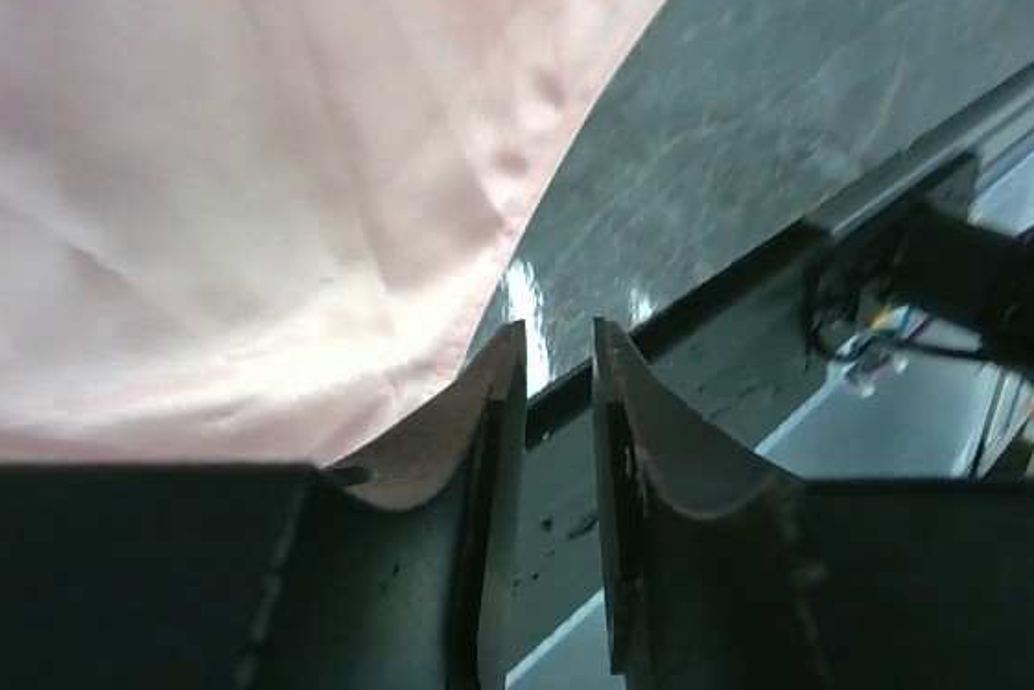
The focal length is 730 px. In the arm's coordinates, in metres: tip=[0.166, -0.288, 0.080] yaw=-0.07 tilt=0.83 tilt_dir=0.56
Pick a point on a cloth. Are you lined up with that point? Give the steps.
Cloth: at (293, 48)
Where the gripper would land if it went straight down: (383, 237)
Error right in the picture ≈ -0.018 m
Error up in the picture ≈ 0.053 m
Picture right, in the arm's axes = (cos(yaw), sin(yaw)) = (cos(-0.07), sin(-0.07)) = (0.998, -0.070)
Picture up, in the arm's axes = (-sin(yaw), cos(yaw)) = (0.070, 0.998)
Move = error right · picture right + error up · picture up = -0.018 · (0.998, -0.070) + 0.053 · (0.070, 0.998) = (-0.014, 0.054) m
Target = tip + move = (0.166, -0.288) + (-0.014, 0.054) = (0.152, -0.234) m
Length of the move = √((-0.014)² + 0.054²) = 0.056 m
Lined up (within 0.02 m)? 0.056 ≥ 0.02, so no
